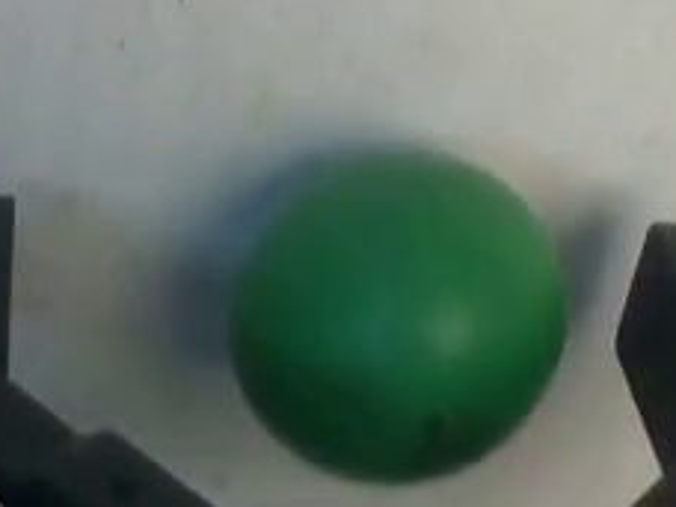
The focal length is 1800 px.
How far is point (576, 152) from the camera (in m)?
0.244
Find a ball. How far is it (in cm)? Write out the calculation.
Position in the image: (398, 315)
Edge pixels: (286, 442), (512, 191)
Size in pixels = √((512 - 286)² + (442 - 191)²) = 338 px
True size ≈ 4.2 cm
Distance = focal length × true size / size in pixels = 1800 × 4.2 / 338 = 22.4 cm
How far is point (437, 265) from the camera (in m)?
0.218
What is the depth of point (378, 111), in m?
0.238
